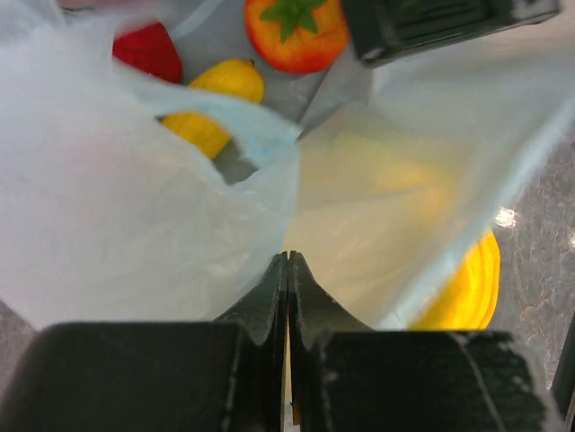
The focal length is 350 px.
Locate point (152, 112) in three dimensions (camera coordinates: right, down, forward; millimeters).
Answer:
(-101, -75, 252)

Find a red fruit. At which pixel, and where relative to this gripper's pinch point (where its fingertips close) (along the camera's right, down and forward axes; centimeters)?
(144, 50), offset (-10.8, -14.1, 10.8)

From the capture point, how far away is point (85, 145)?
0.847 feet

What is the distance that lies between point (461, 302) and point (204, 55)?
276mm

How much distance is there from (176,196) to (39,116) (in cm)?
11.3

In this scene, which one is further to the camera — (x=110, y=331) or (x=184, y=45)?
(x=184, y=45)

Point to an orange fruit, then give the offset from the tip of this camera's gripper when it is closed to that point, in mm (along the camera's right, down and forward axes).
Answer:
[296, 31], offset (5, -146, 92)

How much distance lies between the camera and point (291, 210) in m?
0.278

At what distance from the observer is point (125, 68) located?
253 mm

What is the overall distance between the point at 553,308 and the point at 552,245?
0.053m

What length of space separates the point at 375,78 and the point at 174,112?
0.516 ft

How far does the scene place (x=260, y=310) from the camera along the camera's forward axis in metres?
0.087

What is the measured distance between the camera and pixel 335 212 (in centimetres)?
27.6

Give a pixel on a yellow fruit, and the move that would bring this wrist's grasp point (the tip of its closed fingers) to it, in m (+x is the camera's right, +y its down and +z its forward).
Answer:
(216, 89), offset (-0.054, -0.111, 0.106)

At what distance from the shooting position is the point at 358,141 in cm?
28.2

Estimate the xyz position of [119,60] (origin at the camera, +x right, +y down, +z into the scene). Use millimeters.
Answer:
(-126, -113, 253)

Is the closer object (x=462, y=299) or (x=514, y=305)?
(x=462, y=299)

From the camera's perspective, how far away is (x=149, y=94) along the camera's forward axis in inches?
9.81

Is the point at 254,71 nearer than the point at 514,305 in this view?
Yes

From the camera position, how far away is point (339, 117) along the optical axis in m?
0.291
